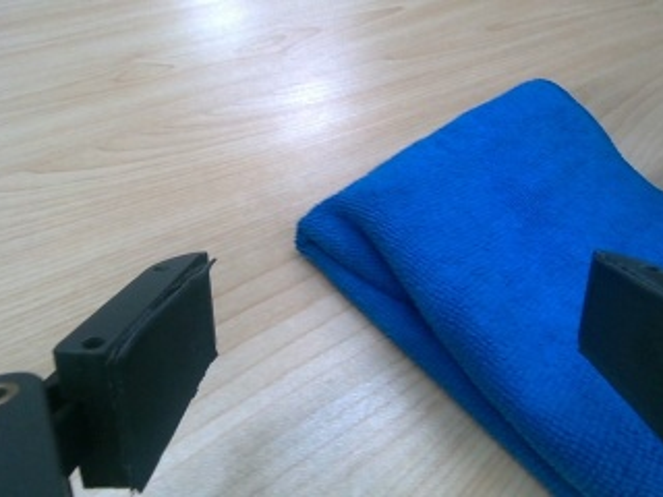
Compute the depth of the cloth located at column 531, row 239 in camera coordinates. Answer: 16.3 cm
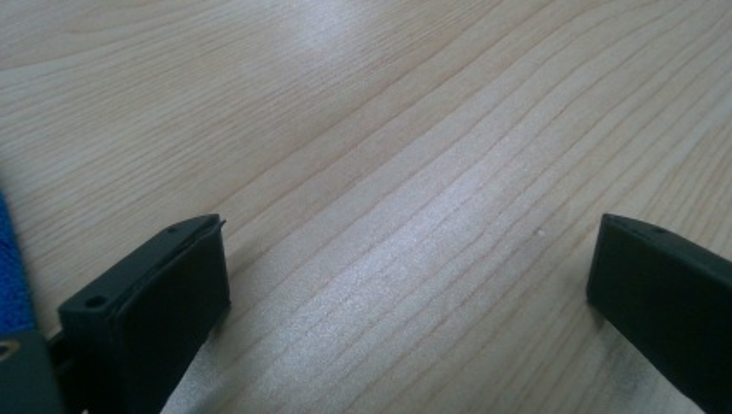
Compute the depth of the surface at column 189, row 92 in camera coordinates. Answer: 12.8 cm
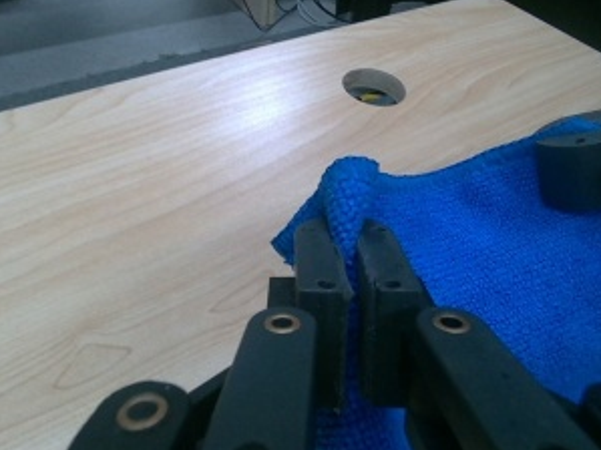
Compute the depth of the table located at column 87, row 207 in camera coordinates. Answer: 22.9 cm
